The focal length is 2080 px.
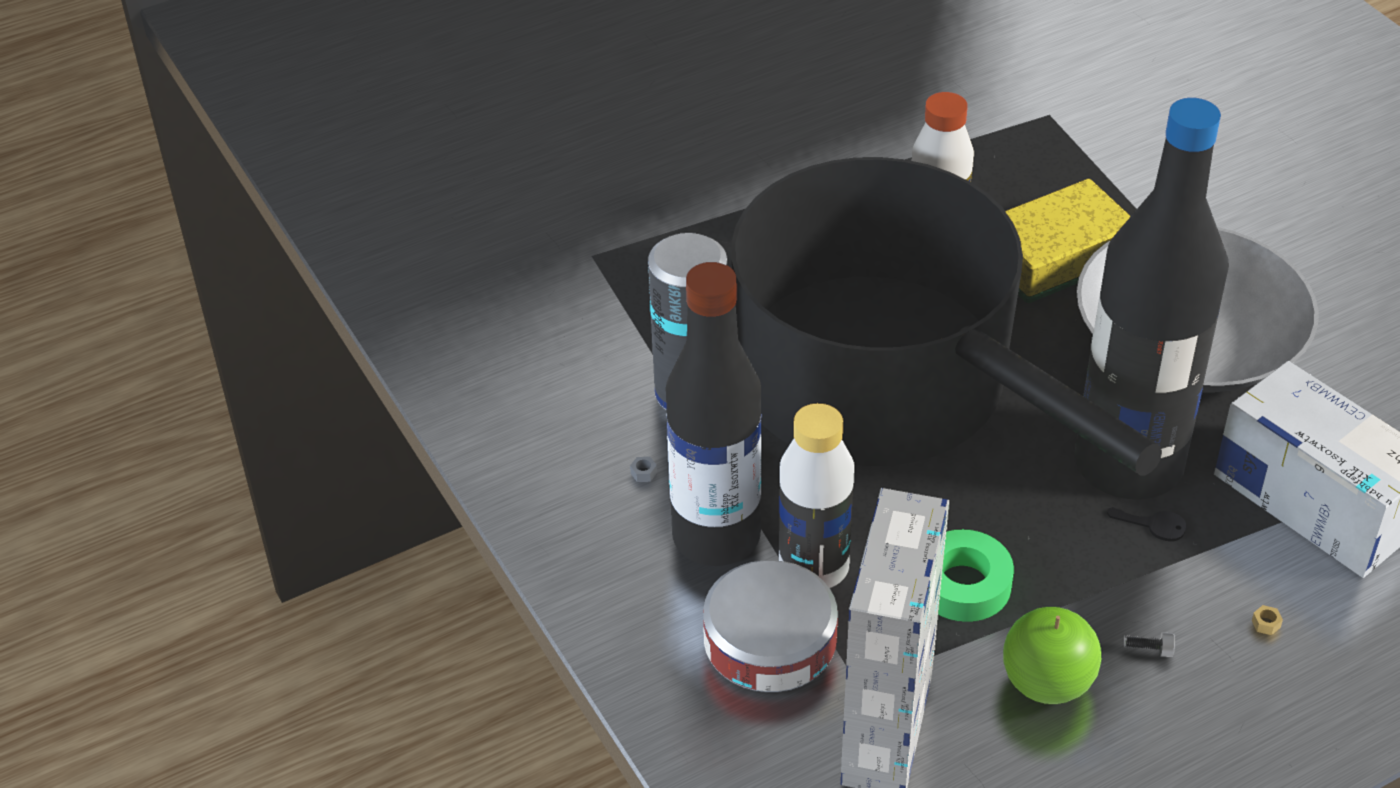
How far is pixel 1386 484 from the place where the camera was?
52.18 inches

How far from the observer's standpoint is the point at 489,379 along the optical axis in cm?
150.9

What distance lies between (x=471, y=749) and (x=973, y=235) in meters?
1.037

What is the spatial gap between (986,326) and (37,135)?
2072 mm

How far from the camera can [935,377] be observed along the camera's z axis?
1385 mm

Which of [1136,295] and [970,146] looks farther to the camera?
[970,146]

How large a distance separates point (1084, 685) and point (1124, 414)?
0.193 m

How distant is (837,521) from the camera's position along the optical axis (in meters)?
1.321

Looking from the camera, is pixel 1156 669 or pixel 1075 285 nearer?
pixel 1156 669

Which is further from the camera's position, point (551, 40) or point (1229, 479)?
point (551, 40)

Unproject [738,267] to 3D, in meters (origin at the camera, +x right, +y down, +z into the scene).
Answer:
(0.027, -0.089, 1.459)

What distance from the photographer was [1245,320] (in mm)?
1528

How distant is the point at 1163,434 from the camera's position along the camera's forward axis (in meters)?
1.370

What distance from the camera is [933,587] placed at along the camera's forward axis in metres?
1.184

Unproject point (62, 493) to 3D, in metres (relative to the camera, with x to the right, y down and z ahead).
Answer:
(-0.786, 0.123, 2.560)

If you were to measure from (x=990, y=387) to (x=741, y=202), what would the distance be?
301 millimetres

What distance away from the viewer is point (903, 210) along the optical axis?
1522 mm

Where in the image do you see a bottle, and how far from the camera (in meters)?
(714, 428), 1.286 meters
